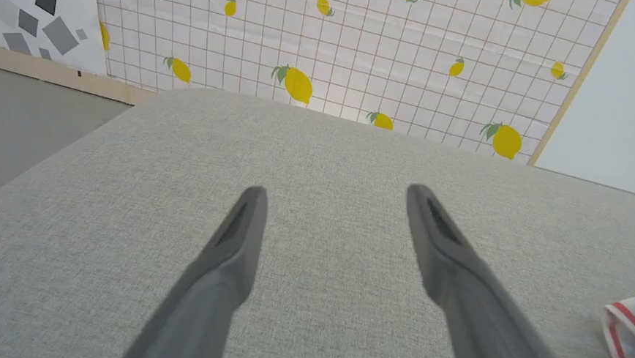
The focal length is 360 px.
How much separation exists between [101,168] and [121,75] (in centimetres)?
90.1

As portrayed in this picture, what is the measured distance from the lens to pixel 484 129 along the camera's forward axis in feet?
3.125

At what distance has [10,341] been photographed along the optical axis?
182 millimetres

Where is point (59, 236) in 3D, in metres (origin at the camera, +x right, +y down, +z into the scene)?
(-0.176, 0.039, 0.241)

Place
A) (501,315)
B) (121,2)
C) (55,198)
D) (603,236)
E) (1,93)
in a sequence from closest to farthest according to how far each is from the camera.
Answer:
1. (501,315)
2. (55,198)
3. (603,236)
4. (121,2)
5. (1,93)

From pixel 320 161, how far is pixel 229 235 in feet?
0.901

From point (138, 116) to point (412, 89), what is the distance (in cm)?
71.4

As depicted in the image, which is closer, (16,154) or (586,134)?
(16,154)

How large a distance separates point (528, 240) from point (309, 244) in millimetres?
200

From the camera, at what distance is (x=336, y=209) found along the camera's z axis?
30.0 centimetres

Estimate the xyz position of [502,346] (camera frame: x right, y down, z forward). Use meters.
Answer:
(0.032, 0.029, 0.061)

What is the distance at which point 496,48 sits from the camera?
2.769 feet

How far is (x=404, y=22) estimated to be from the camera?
0.849 m

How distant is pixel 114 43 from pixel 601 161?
1559 millimetres

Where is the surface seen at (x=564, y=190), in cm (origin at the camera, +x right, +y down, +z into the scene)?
(29.9, 1.4, 42.2)

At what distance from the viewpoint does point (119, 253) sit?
23.5 centimetres

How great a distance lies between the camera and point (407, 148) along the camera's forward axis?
428mm

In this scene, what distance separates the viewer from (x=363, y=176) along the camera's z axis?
350mm

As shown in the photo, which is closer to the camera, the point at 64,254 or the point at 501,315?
the point at 501,315

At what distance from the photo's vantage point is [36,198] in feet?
0.886

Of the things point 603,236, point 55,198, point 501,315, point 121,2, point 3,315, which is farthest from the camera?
point 121,2

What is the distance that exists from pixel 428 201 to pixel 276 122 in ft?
1.122

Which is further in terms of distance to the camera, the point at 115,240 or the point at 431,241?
the point at 115,240
